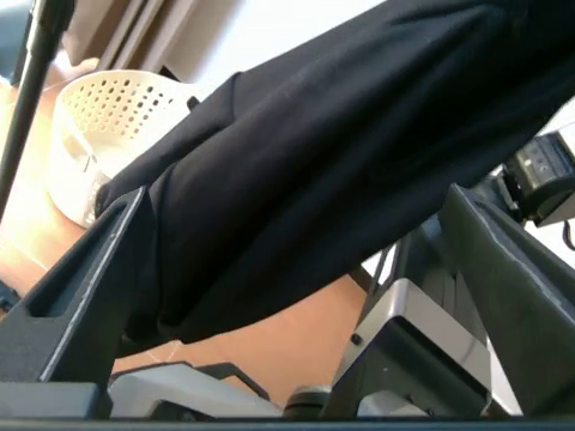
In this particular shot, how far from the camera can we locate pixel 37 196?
3.420 feet

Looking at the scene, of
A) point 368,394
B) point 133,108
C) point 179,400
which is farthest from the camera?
point 133,108

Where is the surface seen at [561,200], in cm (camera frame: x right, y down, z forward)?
(29.3, -1.6, 42.1)

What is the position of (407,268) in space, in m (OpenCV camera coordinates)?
(0.131, 0.059, 0.428)

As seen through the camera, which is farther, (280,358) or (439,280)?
(280,358)

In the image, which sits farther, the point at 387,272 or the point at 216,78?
the point at 216,78

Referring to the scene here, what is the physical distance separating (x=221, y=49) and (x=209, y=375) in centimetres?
101.8

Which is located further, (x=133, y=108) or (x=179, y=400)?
(x=133, y=108)

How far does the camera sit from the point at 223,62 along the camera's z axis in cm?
131.6

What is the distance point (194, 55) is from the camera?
133.6 centimetres

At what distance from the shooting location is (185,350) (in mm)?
1073

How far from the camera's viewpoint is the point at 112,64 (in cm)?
127.8

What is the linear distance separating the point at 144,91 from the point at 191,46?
31.5 cm

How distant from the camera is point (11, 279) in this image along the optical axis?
918 mm

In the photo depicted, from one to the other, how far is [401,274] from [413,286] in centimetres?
1.7

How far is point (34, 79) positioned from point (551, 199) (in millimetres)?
574

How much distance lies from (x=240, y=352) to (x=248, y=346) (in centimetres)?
3.8

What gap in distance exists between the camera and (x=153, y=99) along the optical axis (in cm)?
114.3

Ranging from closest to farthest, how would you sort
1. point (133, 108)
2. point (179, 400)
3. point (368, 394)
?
point (368, 394)
point (179, 400)
point (133, 108)

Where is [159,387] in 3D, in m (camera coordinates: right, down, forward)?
(-0.267, 0.360, 0.788)

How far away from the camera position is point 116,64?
127.1 centimetres

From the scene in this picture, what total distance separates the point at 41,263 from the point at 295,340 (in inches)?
32.10

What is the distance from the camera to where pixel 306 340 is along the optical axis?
53.09 inches
